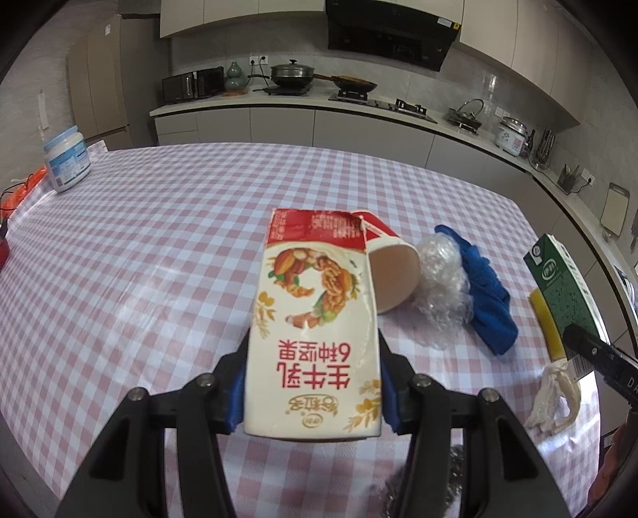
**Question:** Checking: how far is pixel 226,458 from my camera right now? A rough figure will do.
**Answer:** Its depth is about 12 cm.

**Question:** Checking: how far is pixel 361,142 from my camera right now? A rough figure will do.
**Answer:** Its depth is about 138 cm.

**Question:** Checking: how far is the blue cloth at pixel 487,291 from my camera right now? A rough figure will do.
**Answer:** Its depth is about 18 cm.

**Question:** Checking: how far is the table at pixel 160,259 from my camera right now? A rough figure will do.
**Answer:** Its depth is about 23 cm.

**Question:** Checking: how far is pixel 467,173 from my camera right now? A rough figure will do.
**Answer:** Its depth is about 136 cm.

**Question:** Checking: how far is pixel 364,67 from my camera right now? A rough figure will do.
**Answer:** Its depth is about 137 cm.

